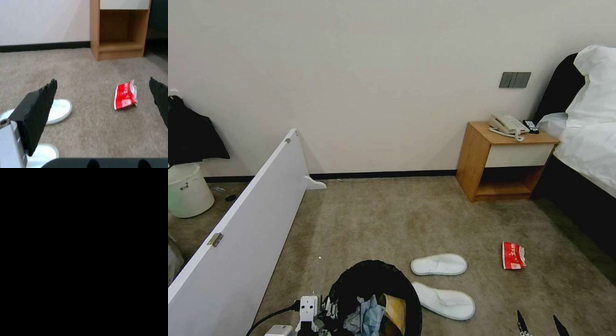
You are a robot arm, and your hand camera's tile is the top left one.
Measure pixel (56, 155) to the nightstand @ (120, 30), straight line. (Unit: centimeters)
Straight-line distance, pixel (56, 155) to the nightstand @ (120, 30): 104.9cm.

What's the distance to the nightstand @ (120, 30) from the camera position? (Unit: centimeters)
The camera's distance to the nightstand @ (120, 30) comes out to 109.9cm.

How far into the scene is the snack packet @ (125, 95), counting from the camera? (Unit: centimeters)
In this image, the depth of the snack packet @ (125, 95) is roughly 48.8cm.

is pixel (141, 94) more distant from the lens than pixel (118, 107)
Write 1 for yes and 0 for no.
1

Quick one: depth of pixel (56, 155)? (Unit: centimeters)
From the viewpoint of this photo, pixel (56, 155) is 31.4cm away.

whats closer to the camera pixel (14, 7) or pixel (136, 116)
In the depth comparison of pixel (14, 7) and pixel (136, 116), the closer one is pixel (136, 116).

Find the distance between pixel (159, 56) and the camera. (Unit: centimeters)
Pixel (159, 56) sits 89.9cm from the camera.

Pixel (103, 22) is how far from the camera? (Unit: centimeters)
Along the camera's viewing axis, pixel (103, 22) is 105.5cm out.

